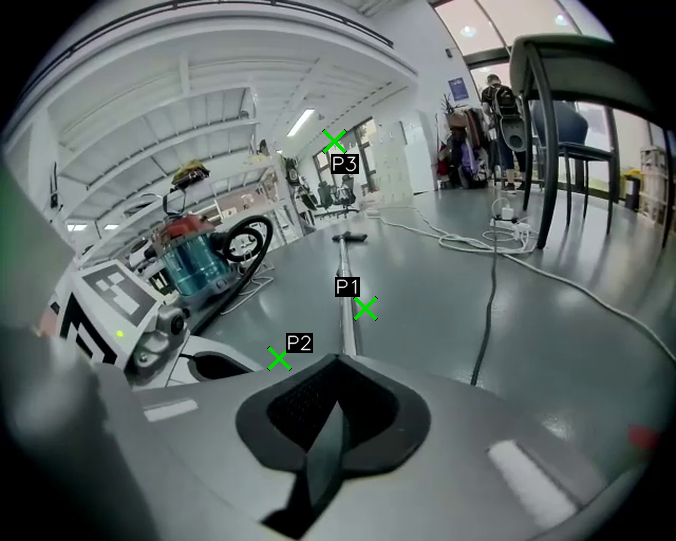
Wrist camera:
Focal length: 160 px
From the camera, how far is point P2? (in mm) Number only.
304

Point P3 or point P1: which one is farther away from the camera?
point P3

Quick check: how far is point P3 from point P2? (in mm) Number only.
6341

